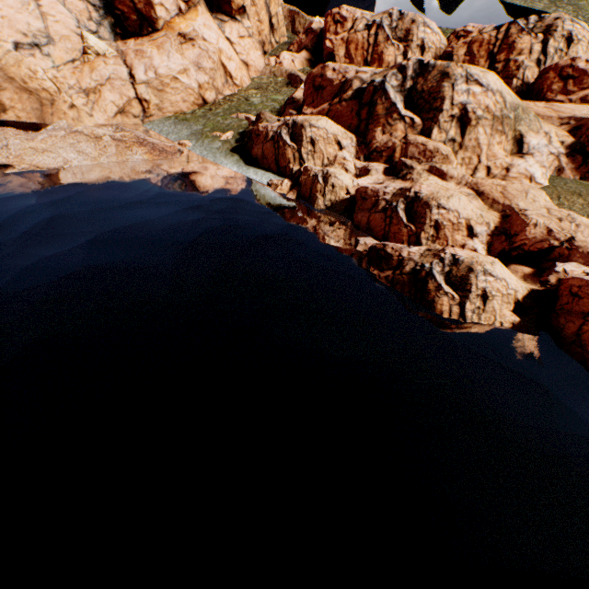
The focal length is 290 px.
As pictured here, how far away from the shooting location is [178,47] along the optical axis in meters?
34.6

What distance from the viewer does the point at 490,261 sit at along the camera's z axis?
44.7 ft

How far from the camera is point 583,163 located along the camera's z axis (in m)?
21.7

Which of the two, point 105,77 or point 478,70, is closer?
point 478,70

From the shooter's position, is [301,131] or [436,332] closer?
[436,332]

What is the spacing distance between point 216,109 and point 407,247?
98.9 ft

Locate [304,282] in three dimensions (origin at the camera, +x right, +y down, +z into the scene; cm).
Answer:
(45, -53, 1365)

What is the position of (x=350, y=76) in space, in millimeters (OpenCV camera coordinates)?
(4600, -17980, 24328)

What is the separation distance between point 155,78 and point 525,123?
35.6 m

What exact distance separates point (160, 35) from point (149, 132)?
1440 cm

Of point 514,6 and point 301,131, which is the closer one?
point 301,131

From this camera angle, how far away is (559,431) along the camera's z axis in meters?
9.32

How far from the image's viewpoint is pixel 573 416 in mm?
9859

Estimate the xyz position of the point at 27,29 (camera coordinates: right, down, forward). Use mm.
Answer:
(-26894, -26616, 29625)

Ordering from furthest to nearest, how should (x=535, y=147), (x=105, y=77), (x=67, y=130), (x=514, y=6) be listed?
(x=514, y=6), (x=105, y=77), (x=535, y=147), (x=67, y=130)

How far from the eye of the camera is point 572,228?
48.9ft

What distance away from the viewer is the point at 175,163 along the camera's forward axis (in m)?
24.2

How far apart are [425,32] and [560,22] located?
14752 mm

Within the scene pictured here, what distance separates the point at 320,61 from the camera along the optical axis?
45562 mm

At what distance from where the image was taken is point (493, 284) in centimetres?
1298

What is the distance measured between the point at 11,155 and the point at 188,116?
19.1 metres

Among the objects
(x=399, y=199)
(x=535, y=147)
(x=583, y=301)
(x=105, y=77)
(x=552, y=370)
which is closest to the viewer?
(x=552, y=370)

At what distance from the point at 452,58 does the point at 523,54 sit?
813 cm
